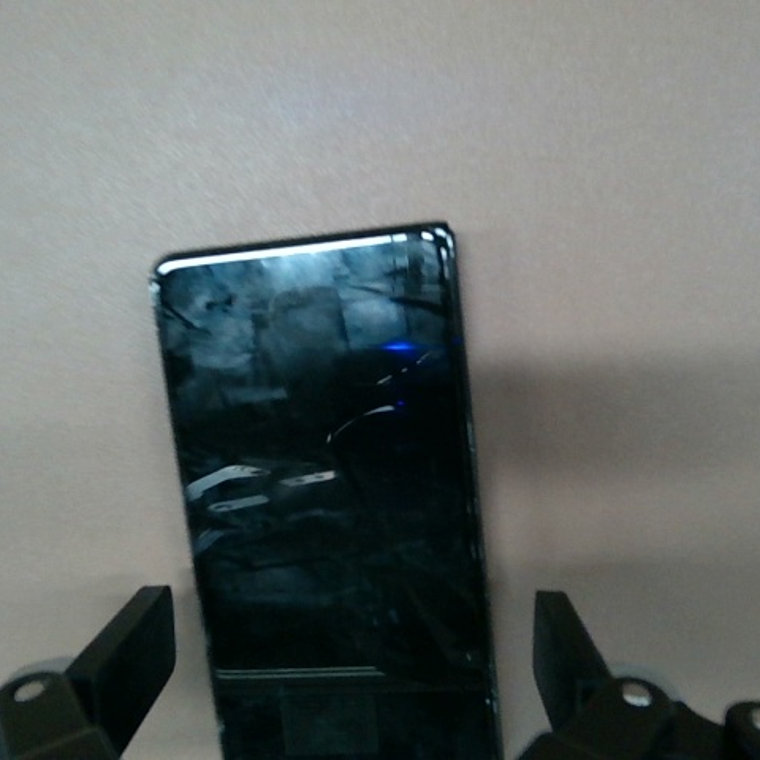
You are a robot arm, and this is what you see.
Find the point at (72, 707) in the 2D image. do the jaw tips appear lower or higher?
Higher

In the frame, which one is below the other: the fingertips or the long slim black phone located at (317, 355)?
The fingertips

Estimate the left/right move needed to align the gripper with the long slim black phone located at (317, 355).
Left: 0.9 cm

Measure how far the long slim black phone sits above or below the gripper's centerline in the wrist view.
Up: 6.8 cm

